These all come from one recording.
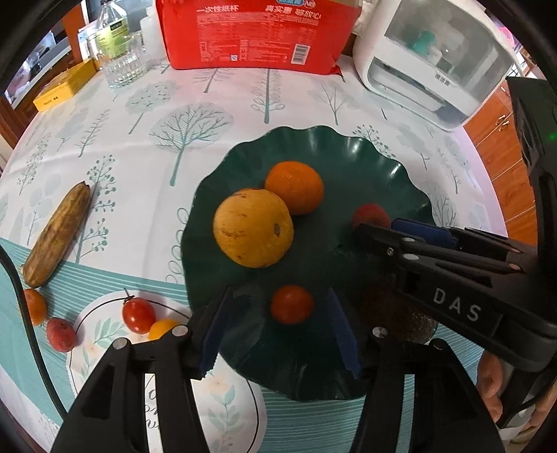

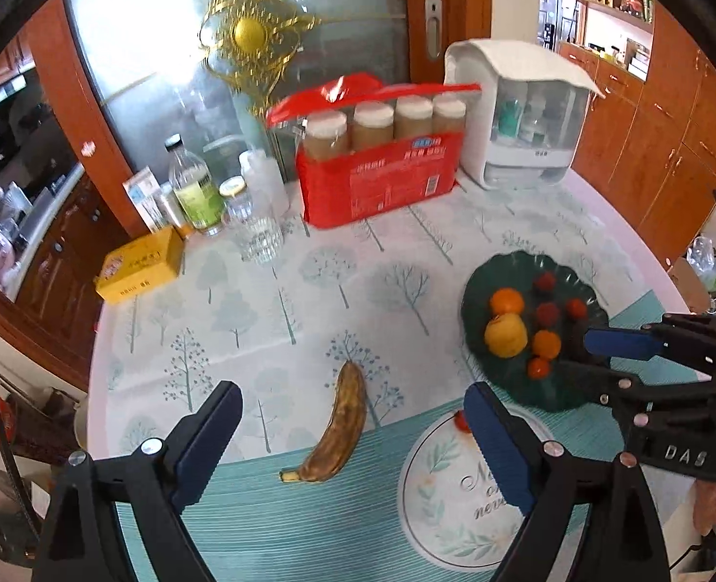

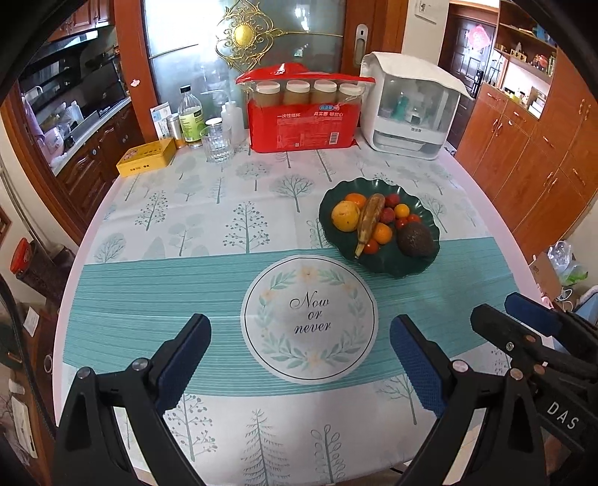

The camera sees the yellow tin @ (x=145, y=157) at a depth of 50.8 cm.
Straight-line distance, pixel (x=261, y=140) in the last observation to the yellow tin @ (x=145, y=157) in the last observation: 34.0 cm.
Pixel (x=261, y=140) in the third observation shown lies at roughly 52.9 cm from the camera.
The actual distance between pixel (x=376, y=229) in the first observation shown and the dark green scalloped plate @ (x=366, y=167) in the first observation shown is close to 10.2 cm.
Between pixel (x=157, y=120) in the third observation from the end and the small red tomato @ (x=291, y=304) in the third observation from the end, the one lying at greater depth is pixel (x=157, y=120) in the third observation from the end.
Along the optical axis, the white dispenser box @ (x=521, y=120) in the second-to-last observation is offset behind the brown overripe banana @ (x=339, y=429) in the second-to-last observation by 14.1 cm.
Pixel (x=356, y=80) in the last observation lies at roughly 43.2 cm from the camera.
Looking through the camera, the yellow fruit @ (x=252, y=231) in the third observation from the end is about 12.3 cm away.
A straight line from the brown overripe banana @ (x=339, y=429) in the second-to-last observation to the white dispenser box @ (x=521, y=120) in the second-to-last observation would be 56.9 cm long.
